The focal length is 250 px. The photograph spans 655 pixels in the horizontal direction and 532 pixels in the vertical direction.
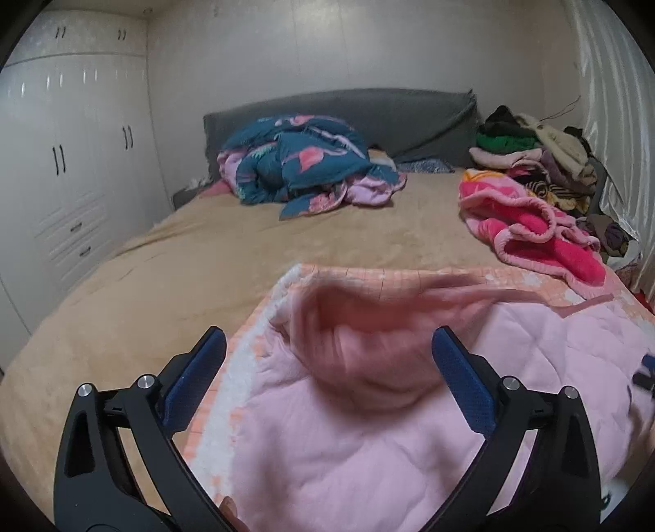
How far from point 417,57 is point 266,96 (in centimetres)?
128.6

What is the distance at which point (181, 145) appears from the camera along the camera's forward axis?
6.439 ft

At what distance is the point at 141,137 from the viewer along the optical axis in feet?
5.68

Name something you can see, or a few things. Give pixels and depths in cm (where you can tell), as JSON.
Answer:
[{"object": "grey headboard", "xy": [392, 110], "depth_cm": 154.3}, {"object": "tan bedspread", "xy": [213, 254], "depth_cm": 73.7}, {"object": "jacket", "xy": [368, 429]}, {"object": "bright pink fleece blanket", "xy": [540, 228], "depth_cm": 47.5}, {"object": "teal flamingo-print quilt", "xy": [303, 163], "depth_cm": 95.3}]

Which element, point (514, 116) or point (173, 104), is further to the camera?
point (173, 104)

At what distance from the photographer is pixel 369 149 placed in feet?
5.31

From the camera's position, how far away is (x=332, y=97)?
1.59 m

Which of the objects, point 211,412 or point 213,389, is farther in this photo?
point 213,389

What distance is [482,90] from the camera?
1425 millimetres

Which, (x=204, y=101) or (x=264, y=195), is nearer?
(x=264, y=195)

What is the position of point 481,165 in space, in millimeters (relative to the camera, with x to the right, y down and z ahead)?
(1088, -670, 1446)

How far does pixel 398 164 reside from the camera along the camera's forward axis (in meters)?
1.62

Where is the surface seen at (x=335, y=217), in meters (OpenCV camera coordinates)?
(0.028, -0.154, 0.884)

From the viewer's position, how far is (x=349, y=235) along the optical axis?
742mm

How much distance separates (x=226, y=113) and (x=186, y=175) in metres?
0.78

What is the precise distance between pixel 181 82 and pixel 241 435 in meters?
2.68

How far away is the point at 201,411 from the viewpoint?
0.905 ft

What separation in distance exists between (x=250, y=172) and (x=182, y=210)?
485mm
